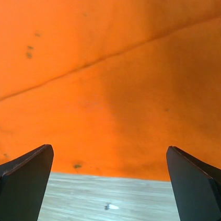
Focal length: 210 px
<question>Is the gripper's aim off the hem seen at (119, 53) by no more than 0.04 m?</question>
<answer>Yes</answer>
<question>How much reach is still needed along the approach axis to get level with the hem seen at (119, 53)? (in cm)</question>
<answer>8.4</answer>
